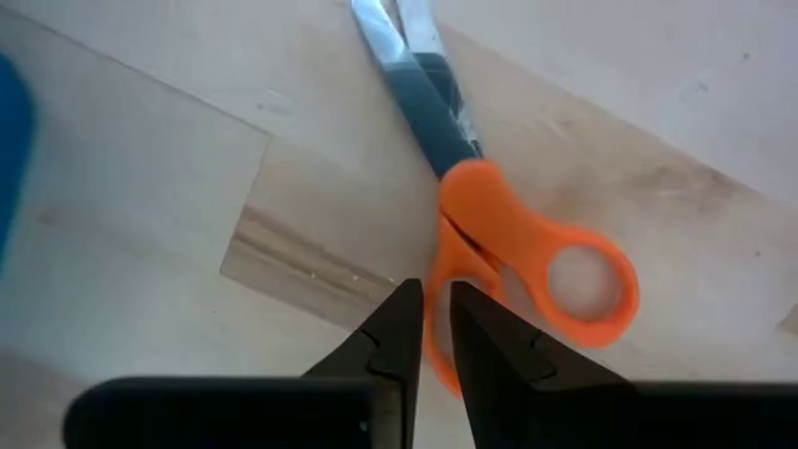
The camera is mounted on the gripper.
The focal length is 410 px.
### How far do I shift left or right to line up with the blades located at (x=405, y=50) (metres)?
left 0.009

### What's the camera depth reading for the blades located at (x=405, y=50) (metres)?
0.100

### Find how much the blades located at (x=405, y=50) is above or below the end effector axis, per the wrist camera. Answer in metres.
up 0.061

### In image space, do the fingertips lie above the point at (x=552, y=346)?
yes

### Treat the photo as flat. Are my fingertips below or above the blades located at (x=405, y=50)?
below

